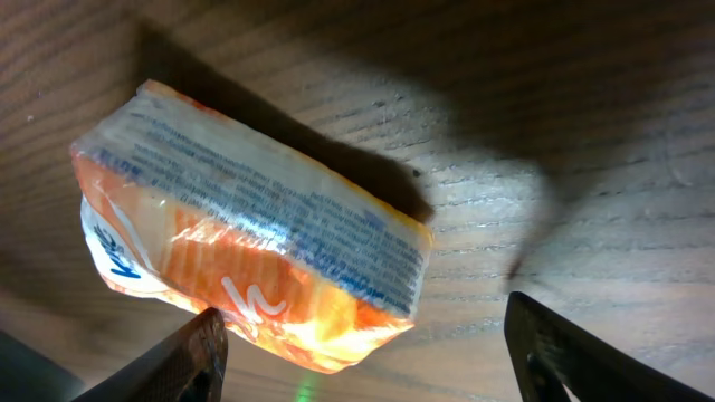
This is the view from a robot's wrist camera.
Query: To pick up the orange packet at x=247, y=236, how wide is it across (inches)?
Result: 1.6 inches
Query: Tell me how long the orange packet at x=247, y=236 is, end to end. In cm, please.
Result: 7.6 centimetres
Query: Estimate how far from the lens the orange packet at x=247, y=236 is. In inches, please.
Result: 2.8 inches
